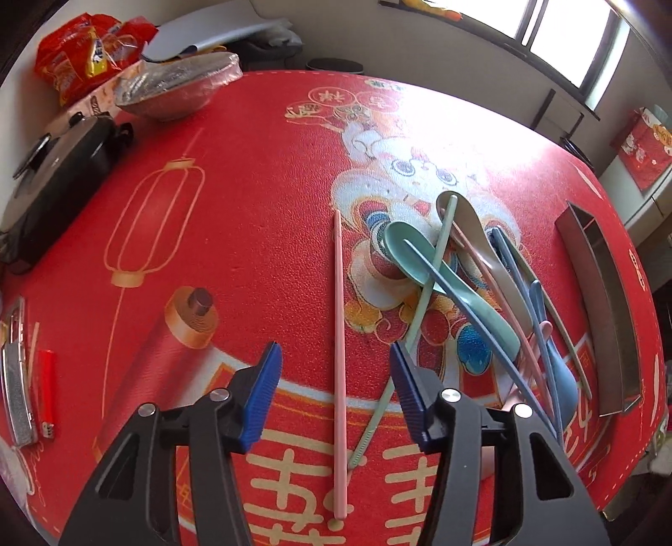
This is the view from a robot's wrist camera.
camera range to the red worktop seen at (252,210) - 205 mm
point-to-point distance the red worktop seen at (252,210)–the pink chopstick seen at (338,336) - 125 mm
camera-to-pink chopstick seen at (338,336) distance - 163 mm
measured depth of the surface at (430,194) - 238 mm
